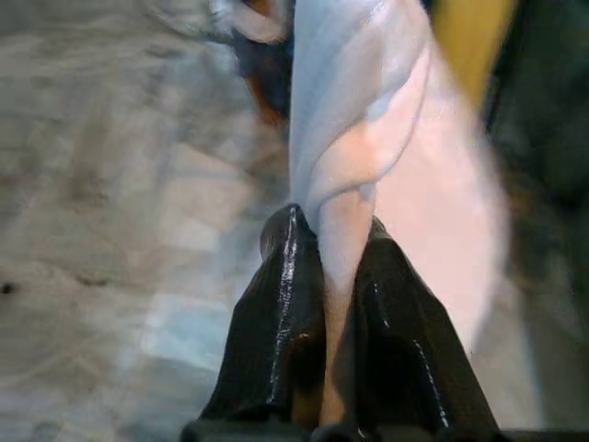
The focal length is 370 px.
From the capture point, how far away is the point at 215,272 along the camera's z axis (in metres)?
0.931

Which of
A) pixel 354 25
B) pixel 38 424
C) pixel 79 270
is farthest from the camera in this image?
pixel 79 270

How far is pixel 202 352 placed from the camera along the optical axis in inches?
32.78

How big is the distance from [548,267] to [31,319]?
1.252 meters

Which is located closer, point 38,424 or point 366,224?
point 366,224

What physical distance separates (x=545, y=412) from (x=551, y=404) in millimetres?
22

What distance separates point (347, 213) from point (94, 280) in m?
1.007

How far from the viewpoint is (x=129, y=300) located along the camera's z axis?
2.937 feet

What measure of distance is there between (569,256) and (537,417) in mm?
374

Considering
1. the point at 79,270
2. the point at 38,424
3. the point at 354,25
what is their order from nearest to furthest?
1. the point at 354,25
2. the point at 38,424
3. the point at 79,270

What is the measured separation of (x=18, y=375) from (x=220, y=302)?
456 millimetres

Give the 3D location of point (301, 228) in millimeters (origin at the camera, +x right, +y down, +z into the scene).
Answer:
(1, 2, 72)

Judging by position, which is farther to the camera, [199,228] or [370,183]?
[199,228]

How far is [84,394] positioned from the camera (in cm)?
80.2

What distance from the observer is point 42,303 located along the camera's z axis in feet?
2.941

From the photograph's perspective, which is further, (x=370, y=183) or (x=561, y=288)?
(x=561, y=288)

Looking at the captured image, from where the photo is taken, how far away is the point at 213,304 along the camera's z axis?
885 millimetres

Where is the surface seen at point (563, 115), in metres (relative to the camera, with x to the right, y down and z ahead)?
(0.669, -0.255, 0.924)

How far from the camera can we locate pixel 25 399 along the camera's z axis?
0.803 meters

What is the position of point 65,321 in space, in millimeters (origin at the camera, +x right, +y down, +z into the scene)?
(-532, 241, 873)

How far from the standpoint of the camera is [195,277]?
924 mm

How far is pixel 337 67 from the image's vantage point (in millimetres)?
65
